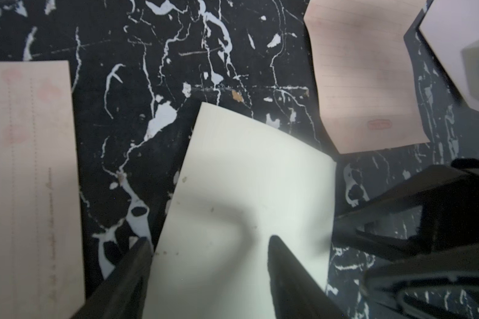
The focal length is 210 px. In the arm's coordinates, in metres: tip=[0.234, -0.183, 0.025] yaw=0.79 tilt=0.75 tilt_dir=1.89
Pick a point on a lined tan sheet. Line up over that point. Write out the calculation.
Lined tan sheet: at (3, 238)
Where the gripper would land: (205, 242)
Gap right in the image ≈ -0.081 m
Gap up in the image ≈ 0.008 m
Image right, in the arm's axes = (cos(yaw), sin(yaw)) = (cos(0.79), sin(0.79)) = (0.704, 0.710)
Image up, in the arm's axes = (-sin(yaw), cos(yaw)) = (-0.710, 0.704)
Move = gap right × image right + gap up × image up = -0.081 × (0.704, 0.710) + 0.008 × (-0.710, 0.704) = (-0.063, -0.052) m
Goal = tip + move = (0.234, -0.183) + (-0.063, -0.052) = (0.171, -0.235) m
Length of the move = √((-0.063)² + (-0.052)²) = 0.082 m
Lined up to begin with (within 0.02 m)? 0.082 ≥ 0.02, so no
